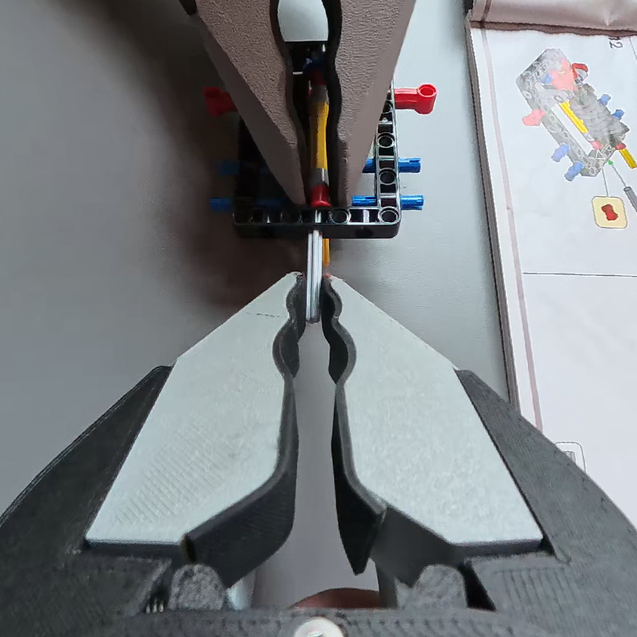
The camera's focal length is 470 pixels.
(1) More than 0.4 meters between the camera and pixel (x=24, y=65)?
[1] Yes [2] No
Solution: 2
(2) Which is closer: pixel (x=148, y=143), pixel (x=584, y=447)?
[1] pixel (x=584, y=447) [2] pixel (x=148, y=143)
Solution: 1
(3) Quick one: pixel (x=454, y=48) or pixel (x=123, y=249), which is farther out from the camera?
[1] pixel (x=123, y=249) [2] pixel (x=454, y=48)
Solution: 2
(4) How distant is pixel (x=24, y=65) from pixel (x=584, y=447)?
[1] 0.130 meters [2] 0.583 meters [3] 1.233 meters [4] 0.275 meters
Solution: 4
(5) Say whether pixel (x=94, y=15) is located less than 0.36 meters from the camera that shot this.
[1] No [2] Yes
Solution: 2
